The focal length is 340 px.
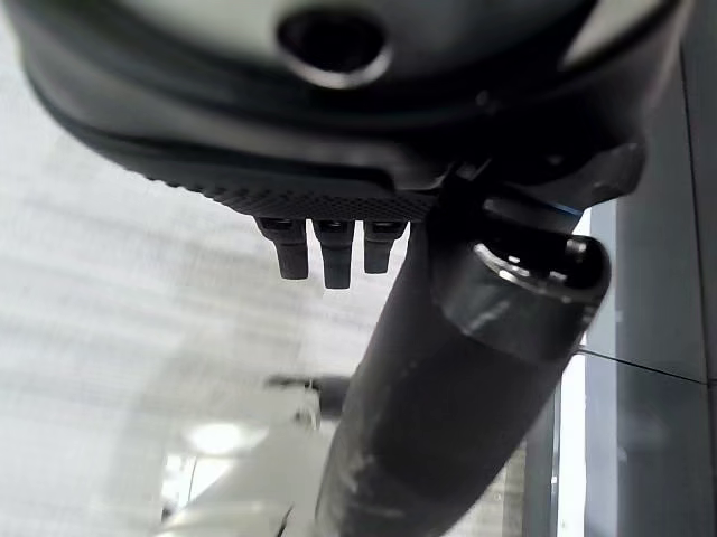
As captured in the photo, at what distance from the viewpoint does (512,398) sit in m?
0.060

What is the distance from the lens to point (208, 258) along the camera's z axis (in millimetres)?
568

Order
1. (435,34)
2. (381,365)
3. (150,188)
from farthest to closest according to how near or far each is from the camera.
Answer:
(150,188) → (381,365) → (435,34)

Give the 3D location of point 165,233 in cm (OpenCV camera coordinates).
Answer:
(-34.3, -7.9, 55.6)

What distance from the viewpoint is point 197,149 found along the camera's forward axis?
0.190 feet

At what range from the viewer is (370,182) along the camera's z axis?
2.48 inches

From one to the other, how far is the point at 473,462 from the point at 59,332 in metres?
0.636

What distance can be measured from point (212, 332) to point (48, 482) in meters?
0.276

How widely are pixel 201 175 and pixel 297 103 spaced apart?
2.6cm

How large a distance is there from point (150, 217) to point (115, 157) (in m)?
0.593

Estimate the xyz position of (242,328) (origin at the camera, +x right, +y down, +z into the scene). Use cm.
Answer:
(-21.9, 7.8, 56.2)

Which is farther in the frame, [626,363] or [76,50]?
[626,363]

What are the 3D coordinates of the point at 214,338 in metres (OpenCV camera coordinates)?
(-0.258, 0.092, 0.546)

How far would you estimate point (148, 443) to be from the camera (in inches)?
19.33

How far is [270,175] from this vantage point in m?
0.063

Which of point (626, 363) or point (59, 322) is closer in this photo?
point (59, 322)

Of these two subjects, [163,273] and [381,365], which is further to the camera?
[163,273]

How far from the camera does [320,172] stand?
0.202ft

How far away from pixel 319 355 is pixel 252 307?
0.140 metres

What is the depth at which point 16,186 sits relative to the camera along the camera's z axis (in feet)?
1.661

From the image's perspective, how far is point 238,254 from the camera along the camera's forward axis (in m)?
0.583

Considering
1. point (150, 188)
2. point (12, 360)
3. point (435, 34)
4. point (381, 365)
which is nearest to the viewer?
point (435, 34)

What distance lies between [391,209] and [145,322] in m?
0.578
